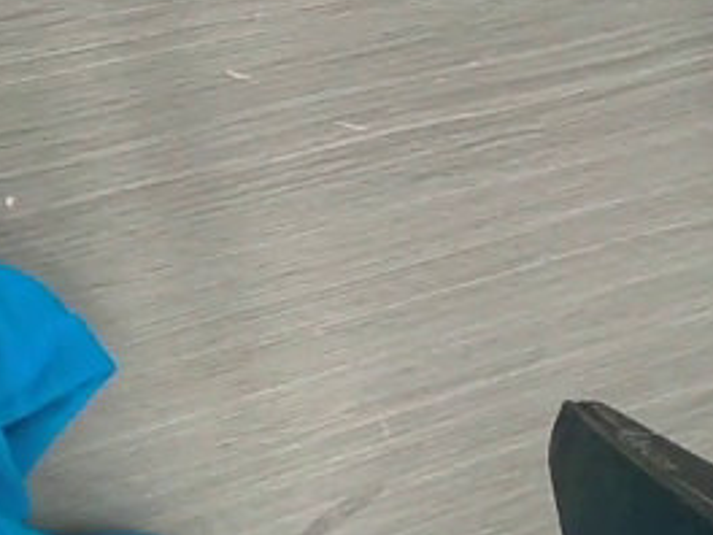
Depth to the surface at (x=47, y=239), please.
0.361 m

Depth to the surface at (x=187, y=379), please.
0.377 m

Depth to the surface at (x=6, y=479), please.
0.323 m

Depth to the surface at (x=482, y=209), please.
0.428 m

